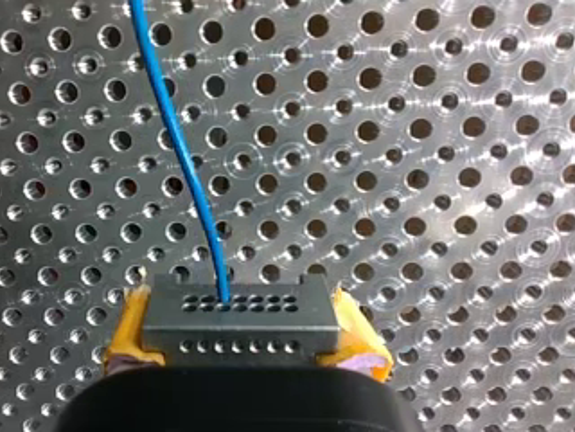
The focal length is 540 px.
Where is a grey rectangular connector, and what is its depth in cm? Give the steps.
Pixel: (268, 328)
Edges: (144, 320), (336, 320)
Apparent size = 336 - 144 = 192 px
Real size ≈ 4.0 cm
Depth = focal length · real size / apparent size = 540 · 4.0 / 192 = 11.2 cm
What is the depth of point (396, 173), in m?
0.22
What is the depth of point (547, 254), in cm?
22.4
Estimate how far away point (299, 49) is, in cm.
20.9
